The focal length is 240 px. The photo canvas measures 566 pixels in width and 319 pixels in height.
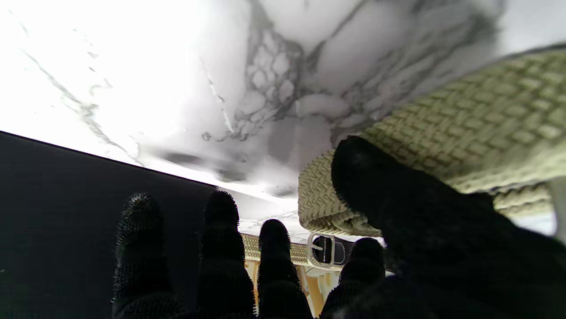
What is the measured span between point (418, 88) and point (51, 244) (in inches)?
7.14

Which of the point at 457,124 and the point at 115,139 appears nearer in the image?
the point at 457,124

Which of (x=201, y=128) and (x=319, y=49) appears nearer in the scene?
(x=319, y=49)

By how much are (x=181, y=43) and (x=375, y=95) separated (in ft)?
0.221

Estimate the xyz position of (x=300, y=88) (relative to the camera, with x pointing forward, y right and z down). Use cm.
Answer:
(8.7, 0.8, -2.7)

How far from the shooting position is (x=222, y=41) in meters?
0.072

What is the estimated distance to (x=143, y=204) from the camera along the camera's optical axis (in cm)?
10.6

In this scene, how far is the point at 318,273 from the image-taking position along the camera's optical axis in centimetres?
112.8

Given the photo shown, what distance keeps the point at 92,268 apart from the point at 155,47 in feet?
0.397

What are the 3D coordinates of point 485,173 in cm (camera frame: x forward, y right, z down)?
(6.4, 5.6, 0.3)

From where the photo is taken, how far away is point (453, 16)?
6.1cm

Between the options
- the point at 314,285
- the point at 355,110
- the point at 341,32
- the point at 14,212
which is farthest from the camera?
the point at 314,285

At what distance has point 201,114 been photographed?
0.104m

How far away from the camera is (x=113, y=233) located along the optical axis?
136 millimetres

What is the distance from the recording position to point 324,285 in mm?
1149

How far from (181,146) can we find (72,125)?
5.2 cm

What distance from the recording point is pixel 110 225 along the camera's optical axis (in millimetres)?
136

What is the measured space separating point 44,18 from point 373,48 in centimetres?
9.6

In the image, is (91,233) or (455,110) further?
(91,233)

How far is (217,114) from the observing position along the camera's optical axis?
0.104 m

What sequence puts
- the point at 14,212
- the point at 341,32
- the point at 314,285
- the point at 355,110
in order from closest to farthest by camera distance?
the point at 341,32, the point at 355,110, the point at 14,212, the point at 314,285

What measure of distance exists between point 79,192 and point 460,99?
0.181 metres

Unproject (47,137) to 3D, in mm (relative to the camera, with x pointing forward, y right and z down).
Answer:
(130, -126, -14)
